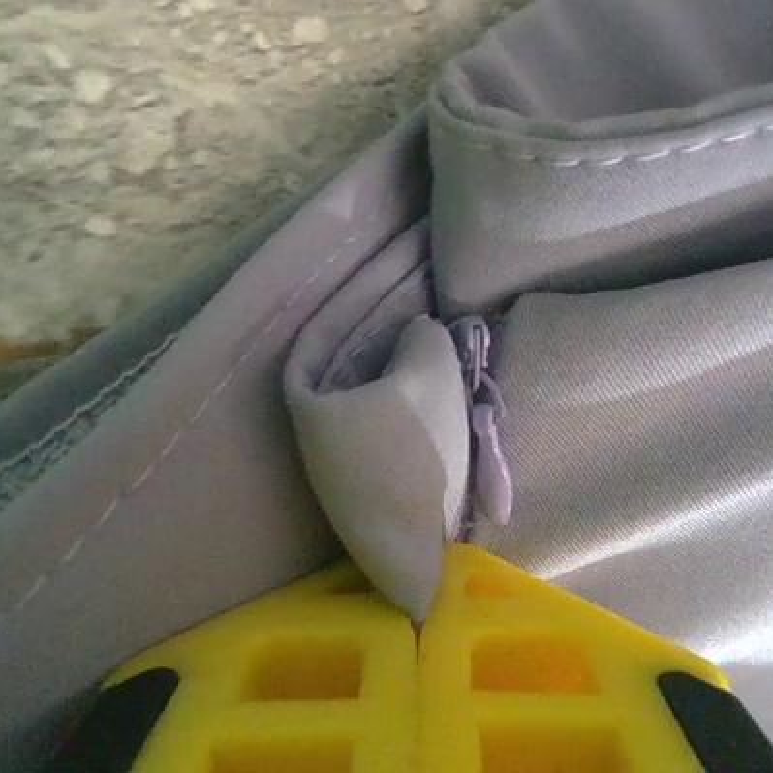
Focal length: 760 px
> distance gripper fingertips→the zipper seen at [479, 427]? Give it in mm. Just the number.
26
